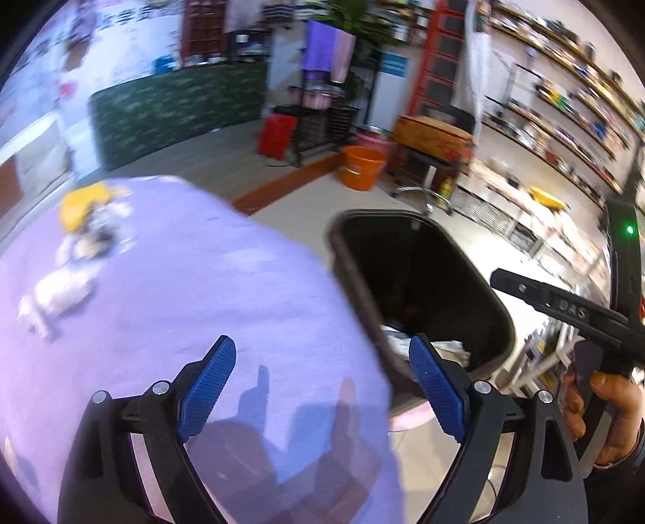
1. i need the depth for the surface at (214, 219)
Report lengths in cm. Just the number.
25.4
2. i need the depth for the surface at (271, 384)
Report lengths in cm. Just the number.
14.1
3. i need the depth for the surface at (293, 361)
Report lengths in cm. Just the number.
15.5
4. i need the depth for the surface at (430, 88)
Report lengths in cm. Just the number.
138.0
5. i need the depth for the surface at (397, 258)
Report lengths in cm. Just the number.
45.3
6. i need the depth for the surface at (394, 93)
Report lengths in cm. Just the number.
170.5
